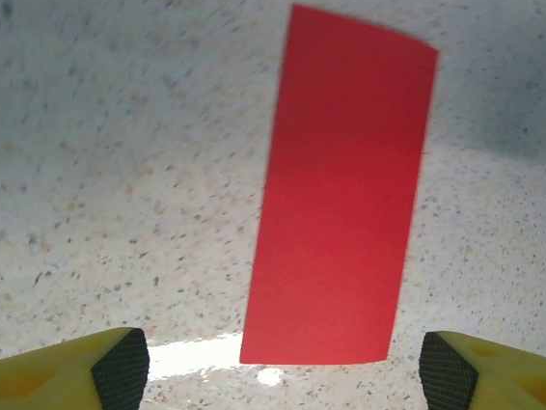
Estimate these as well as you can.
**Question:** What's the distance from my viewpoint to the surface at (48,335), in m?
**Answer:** From the viewpoint of this photo, the surface at (48,335) is 0.161 m away.

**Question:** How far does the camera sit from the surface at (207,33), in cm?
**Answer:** Along the camera's viewing axis, the surface at (207,33) is 17.6 cm out.

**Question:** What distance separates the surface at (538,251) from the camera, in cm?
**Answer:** In this image, the depth of the surface at (538,251) is roughly 29.5 cm.

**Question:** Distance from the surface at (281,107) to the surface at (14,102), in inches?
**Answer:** Between the surface at (14,102) and the surface at (281,107), the distance is 4.6 in.

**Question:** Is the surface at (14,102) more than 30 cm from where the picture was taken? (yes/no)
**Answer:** No.

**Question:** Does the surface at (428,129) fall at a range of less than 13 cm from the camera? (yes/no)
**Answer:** No.

